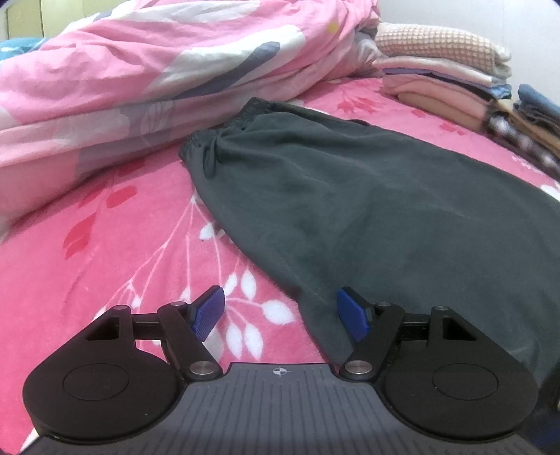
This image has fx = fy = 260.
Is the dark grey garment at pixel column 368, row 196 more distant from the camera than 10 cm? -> yes
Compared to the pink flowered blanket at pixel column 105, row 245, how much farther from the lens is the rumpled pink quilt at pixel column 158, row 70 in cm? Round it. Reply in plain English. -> Close to 4 cm.
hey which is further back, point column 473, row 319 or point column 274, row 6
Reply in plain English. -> Looks like point column 274, row 6.
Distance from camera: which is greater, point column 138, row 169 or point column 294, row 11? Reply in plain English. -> The more distant is point column 294, row 11.
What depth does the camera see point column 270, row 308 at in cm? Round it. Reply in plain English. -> It's about 16 cm away.
